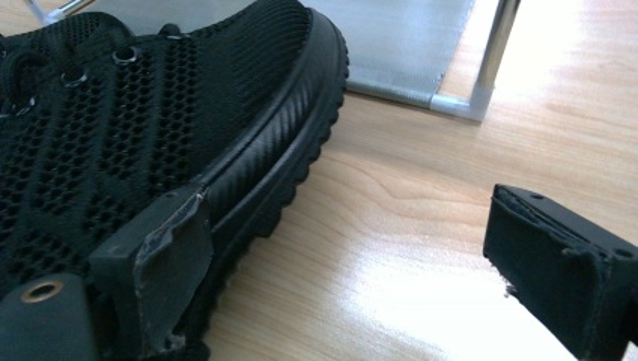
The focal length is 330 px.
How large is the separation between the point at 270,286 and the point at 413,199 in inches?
3.68

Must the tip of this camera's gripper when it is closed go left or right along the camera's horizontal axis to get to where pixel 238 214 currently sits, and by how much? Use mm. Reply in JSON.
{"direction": "left", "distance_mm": 35}

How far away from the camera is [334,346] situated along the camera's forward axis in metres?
0.15

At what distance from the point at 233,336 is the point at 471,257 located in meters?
0.12

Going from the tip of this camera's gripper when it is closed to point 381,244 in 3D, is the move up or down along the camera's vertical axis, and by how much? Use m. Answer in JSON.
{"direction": "down", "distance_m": 0.026}

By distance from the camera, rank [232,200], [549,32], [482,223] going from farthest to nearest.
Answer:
[549,32]
[482,223]
[232,200]

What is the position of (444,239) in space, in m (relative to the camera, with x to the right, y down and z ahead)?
(0.067, 0.031, 0.173)

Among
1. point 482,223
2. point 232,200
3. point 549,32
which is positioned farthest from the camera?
point 549,32

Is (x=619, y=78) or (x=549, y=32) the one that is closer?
(x=619, y=78)

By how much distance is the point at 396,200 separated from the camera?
19.0 cm

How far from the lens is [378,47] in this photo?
10.88 inches

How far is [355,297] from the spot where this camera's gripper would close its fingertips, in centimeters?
6.9

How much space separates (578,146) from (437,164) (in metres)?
0.09

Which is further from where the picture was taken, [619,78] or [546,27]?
[546,27]

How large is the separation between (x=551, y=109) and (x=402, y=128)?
0.328 feet

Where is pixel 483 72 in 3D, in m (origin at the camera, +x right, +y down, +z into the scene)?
(0.099, -0.064, 0.192)

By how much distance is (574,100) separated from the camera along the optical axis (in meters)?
0.22

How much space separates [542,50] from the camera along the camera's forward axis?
25.3cm

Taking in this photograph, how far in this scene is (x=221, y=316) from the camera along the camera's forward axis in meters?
0.16

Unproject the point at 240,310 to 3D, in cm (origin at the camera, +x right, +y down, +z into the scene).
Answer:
(-3.9, 6.5, 16.4)

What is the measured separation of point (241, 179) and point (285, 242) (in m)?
0.08

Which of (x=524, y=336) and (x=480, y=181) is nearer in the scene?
(x=524, y=336)

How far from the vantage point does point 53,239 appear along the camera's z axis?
15.3 cm

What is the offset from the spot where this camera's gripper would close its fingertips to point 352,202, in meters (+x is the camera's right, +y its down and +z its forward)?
(0.012, 0.004, 0.080)

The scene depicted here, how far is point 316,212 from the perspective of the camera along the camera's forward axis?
0.627 feet

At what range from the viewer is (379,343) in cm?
14.7

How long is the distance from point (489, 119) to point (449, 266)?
0.11 metres
